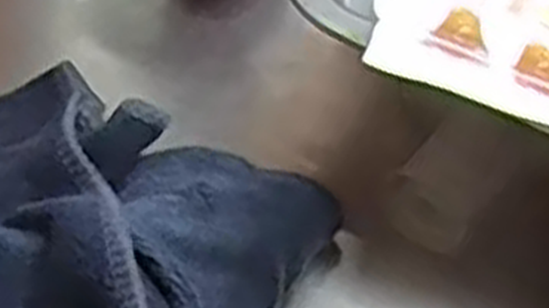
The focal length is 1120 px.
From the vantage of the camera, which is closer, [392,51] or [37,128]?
[392,51]

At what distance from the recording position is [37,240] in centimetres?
33.4

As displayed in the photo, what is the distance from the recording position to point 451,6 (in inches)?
14.99

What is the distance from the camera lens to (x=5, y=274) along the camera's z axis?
329mm

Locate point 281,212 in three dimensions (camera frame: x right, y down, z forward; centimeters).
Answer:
(0.2, 1.9, 35.5)

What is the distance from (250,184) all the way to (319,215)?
2.7cm

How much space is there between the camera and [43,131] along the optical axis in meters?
0.366

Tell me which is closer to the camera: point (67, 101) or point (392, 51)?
point (392, 51)

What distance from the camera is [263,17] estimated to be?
0.475m

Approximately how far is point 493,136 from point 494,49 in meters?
0.028

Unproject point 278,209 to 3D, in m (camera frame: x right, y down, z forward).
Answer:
(0.001, 0.018, 0.355)

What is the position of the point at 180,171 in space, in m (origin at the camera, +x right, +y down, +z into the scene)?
(-0.030, 0.005, 0.354)

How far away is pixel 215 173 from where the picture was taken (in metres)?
0.355

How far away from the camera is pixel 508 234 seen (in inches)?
14.63

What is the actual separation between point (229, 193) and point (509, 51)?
101mm

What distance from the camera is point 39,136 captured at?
365 millimetres

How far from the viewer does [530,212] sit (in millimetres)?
371

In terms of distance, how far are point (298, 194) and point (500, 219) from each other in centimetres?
6.7

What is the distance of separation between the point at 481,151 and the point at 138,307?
0.415ft

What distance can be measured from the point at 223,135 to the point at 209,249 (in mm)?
164
